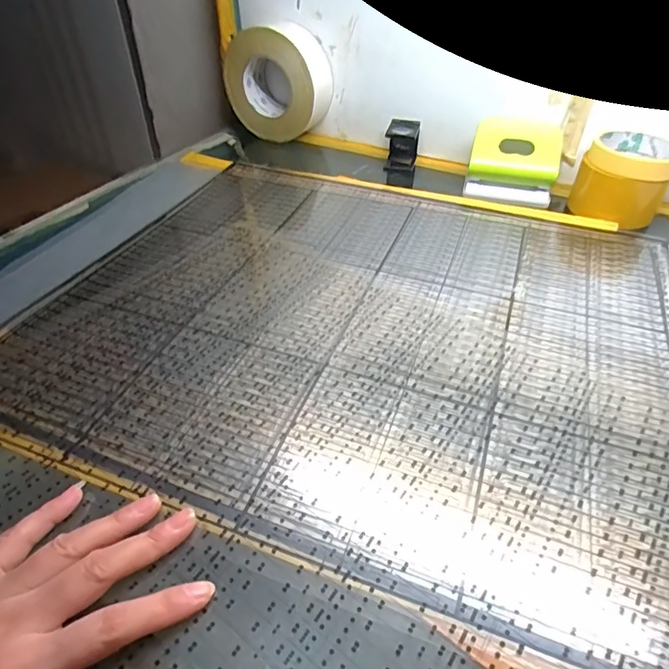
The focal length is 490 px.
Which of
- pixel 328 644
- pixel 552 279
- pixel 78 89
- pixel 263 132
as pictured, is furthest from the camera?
pixel 78 89

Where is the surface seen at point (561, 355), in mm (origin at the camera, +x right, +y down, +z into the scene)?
(175, 16, 375)

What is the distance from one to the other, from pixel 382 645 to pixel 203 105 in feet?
3.12

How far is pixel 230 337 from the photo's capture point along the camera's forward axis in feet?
1.25

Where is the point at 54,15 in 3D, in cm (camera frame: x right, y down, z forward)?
(-55.8, -63.7, 97.1)

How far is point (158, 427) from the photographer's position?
31.9 centimetres

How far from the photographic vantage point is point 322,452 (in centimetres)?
30.3

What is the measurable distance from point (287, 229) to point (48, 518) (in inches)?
13.69

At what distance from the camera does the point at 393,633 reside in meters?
0.23

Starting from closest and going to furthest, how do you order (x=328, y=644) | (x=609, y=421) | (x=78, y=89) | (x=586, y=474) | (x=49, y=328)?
(x=328, y=644) < (x=586, y=474) < (x=609, y=421) < (x=49, y=328) < (x=78, y=89)

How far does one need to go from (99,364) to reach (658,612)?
0.37 meters

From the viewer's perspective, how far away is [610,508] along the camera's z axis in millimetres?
277

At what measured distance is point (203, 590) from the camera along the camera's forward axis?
0.784 feet

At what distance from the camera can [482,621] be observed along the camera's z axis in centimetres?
23.3

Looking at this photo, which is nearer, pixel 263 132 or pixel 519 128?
pixel 519 128

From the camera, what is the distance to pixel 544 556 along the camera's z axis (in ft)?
0.84

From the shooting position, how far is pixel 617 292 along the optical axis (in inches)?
17.24

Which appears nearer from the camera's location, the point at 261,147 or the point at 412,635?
the point at 412,635

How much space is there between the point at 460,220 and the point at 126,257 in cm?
35.1

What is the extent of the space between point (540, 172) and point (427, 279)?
233mm

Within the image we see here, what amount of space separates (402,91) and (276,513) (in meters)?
0.59

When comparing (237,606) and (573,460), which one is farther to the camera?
(573,460)

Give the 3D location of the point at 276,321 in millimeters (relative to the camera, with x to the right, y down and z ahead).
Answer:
(-47, -11, 399)
